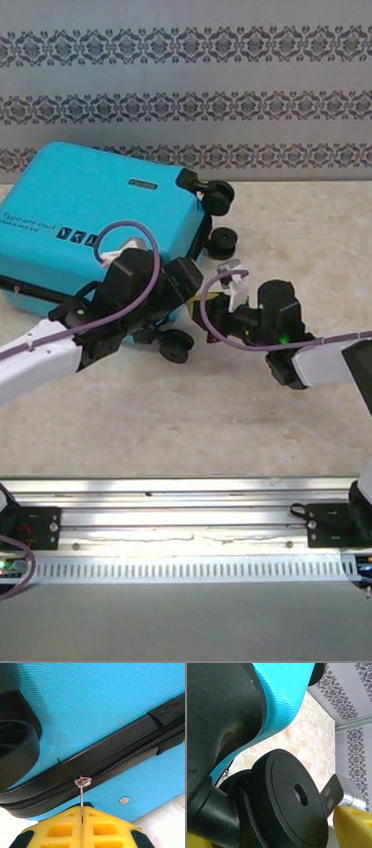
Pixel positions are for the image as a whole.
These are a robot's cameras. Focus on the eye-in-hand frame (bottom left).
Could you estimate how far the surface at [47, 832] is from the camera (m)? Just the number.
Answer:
0.063
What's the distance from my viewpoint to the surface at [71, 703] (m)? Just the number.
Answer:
0.090
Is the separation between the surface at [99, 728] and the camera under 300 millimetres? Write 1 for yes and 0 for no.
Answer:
1
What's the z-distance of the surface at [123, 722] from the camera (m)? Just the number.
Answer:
0.106
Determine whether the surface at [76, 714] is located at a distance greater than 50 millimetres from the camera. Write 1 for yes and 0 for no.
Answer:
1
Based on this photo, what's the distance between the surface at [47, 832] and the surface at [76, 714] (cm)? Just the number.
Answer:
6.7
